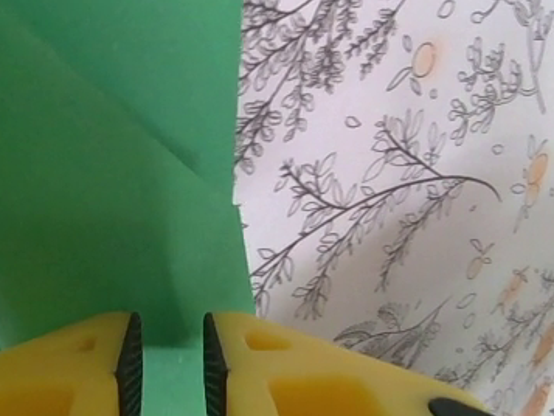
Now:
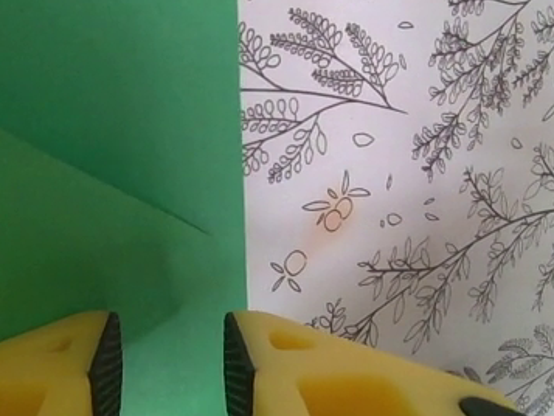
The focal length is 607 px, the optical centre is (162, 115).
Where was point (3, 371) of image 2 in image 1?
on the gripper
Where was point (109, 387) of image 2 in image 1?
on the gripper
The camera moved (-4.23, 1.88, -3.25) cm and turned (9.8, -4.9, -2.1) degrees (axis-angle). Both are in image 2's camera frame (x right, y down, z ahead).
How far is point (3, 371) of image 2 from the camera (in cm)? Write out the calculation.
In image 1: it moves with the camera, so can't triangulate
Depth ≈ 7.1 cm
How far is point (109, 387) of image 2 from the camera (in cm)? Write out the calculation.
In image 1: it moves with the camera, so can't triangulate
Depth ≈ 8.6 cm
